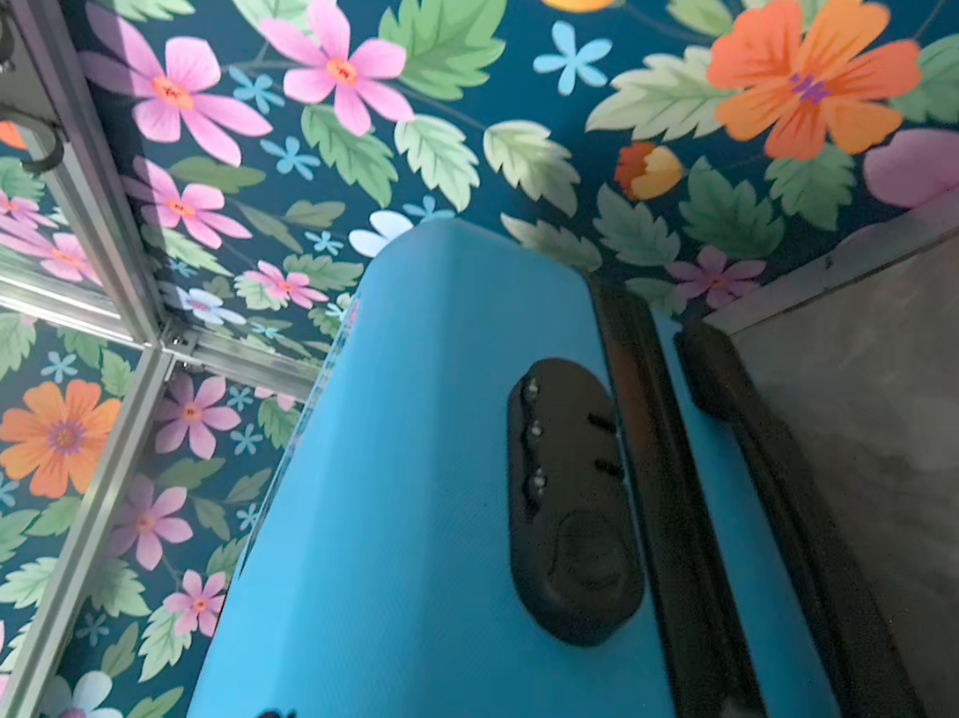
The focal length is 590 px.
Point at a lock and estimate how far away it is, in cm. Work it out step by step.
Location: (569, 503)
Endpoints: (544, 359), (587, 647)
Apparent size = √((587 - 544)² + (647 - 359)²) = 291 px
True size ≈ 8.1 cm
Depth = focal length · true size / apparent size = 590 · 8.1 / 291 = 16.4 cm
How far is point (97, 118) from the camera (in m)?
0.35
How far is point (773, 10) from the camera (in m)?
0.22
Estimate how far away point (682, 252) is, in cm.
35.5
